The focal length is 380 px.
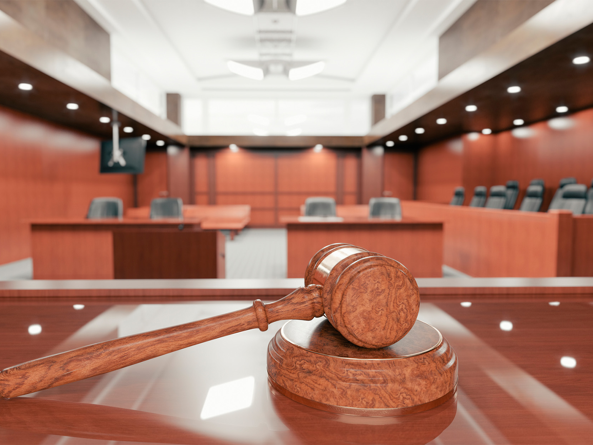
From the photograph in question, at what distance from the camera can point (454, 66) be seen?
6447mm

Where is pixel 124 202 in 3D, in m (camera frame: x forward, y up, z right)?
(11.46, 0.60, -5.24)

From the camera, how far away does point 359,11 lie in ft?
20.7

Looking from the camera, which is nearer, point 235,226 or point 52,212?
point 52,212

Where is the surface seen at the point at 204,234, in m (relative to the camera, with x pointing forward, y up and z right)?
(4.08, -0.13, -1.00)

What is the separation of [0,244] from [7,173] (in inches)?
45.6

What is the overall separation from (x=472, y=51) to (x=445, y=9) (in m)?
0.97

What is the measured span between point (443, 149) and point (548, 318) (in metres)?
10.7

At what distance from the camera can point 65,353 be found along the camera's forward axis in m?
0.42

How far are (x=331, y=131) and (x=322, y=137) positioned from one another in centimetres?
75

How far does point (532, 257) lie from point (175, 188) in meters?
10.1

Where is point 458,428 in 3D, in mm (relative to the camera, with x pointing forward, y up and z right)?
(385, -207, 162)

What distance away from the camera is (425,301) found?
2.88 ft

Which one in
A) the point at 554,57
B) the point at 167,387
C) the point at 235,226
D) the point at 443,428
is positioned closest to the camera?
the point at 443,428

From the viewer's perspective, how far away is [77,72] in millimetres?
5131

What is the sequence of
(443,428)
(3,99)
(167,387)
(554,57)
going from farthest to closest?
(3,99) → (554,57) → (167,387) → (443,428)

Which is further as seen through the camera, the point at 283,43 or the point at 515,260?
the point at 283,43

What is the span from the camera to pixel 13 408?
406 mm

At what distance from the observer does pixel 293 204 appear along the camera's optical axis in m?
12.5

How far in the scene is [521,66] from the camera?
4.46 meters

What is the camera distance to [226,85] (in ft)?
34.7

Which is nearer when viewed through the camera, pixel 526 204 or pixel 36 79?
pixel 36 79

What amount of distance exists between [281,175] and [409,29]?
6.39 meters
